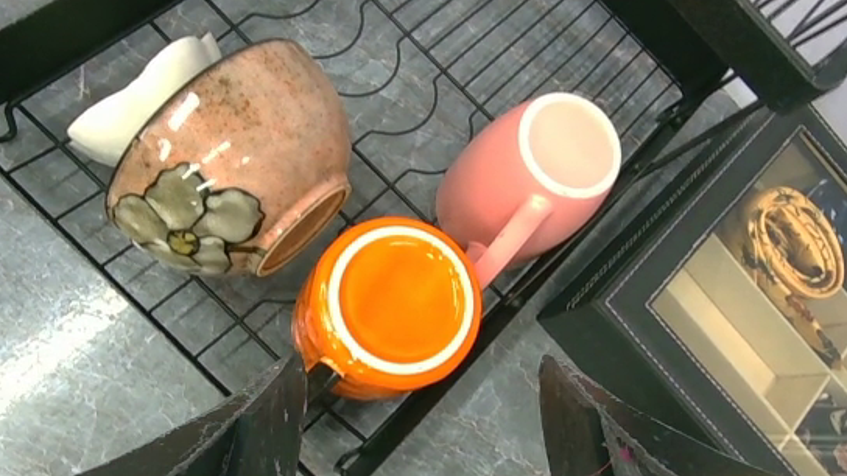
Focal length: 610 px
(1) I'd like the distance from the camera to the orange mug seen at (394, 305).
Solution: 28.5cm
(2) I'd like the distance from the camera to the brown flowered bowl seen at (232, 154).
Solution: 25.2cm
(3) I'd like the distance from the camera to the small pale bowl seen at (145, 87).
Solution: 29.4cm
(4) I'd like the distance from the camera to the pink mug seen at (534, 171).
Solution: 29.8cm
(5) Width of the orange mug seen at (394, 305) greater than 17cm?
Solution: no
